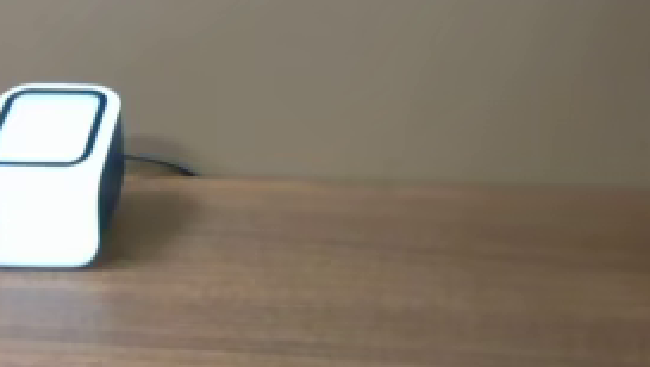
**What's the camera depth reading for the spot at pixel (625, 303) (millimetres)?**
484 millimeters.

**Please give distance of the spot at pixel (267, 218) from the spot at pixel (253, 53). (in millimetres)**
132 millimeters.

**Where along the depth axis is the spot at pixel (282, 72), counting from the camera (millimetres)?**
616 millimeters.

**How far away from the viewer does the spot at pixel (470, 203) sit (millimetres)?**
612 millimeters.

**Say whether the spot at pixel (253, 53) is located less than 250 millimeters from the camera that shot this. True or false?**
False.

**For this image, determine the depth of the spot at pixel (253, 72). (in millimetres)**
616 millimeters.

